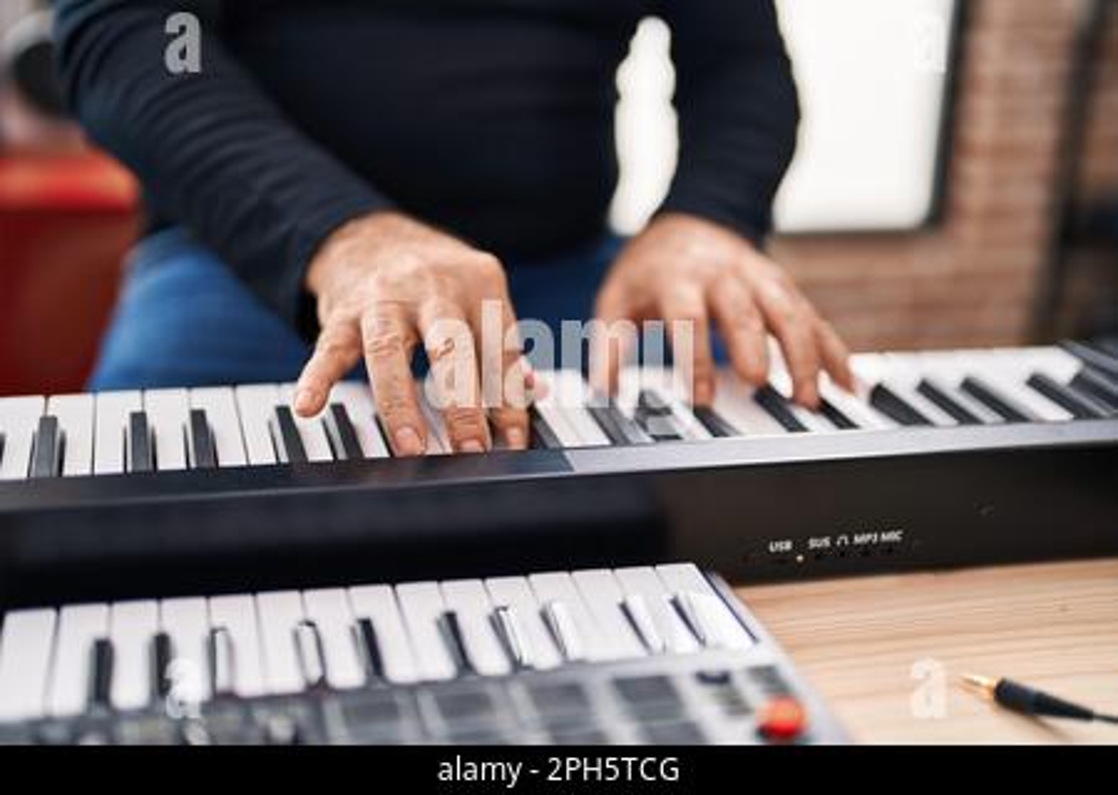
Checking: how far is the black piano key at (1067, 398) from the piano key at (75, 657)?
Answer: about 529 mm
Quick one: the piano key at (75, 657) nearer the lens than the black piano key at (1067, 398)? Return a boolean.
Answer: true
Please report the distance between the lens and the white piano key at (132, 652).
Answer: about 935 mm
Tell me the distance between the white piano key at (132, 652) and the spot at pixel (224, 587).
Answer: about 67 mm
